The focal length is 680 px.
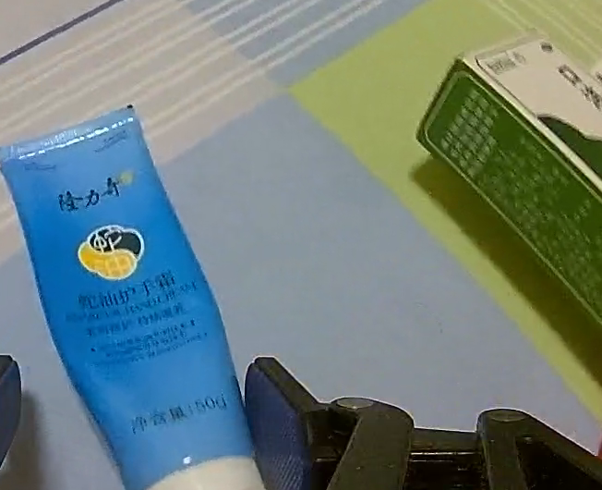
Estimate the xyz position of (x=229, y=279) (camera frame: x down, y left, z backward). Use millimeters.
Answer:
(9, 19, -186)

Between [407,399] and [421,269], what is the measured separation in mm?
38

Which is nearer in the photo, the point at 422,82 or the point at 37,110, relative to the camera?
the point at 37,110

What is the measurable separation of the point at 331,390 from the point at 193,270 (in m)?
0.05

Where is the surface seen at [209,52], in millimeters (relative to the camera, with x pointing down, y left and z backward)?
(-65, 30, -225)

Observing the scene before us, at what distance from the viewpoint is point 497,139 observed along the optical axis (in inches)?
6.86

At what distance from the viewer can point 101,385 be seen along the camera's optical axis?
6.01 inches

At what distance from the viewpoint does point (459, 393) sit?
0.18m

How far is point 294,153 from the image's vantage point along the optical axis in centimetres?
20.8

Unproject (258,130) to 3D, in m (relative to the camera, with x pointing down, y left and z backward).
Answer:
(-0.035, 0.013, -0.211)

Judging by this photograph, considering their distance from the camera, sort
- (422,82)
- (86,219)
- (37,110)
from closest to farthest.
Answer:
(86,219) → (37,110) → (422,82)

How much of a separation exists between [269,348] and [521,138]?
0.08m

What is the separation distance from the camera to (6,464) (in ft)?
0.50

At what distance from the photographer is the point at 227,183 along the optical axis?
0.658 feet

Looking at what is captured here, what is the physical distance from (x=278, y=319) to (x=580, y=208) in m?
0.08

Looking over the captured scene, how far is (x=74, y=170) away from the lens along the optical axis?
0.594ft

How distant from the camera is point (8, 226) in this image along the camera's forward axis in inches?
7.31

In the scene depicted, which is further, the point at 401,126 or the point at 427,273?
the point at 401,126

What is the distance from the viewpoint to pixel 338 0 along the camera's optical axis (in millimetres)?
245

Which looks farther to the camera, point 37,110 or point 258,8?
point 258,8

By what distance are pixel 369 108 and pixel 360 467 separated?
15.5cm

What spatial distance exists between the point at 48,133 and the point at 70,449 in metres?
0.10

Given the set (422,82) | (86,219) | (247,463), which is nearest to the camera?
(247,463)
